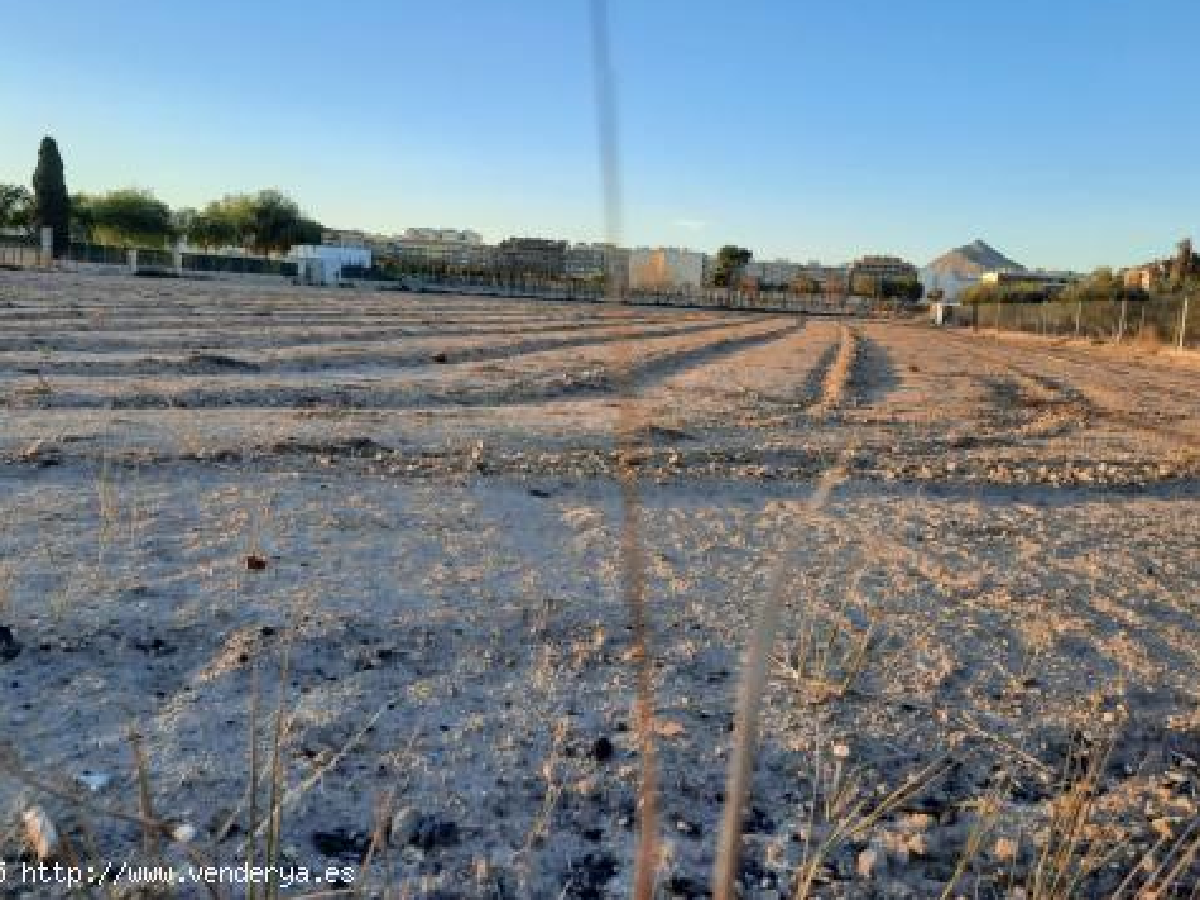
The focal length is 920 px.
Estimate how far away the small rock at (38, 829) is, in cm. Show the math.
Edge pixels: (31, 804), (49, 859)
Real size ≈ 11.6 cm
Size in pixels = √((49 − 31)² + (859 − 804)²) = 58 px
Depth = focal length × real size / size in pixels = 920 × 11.6 / 58 = 184.0 cm
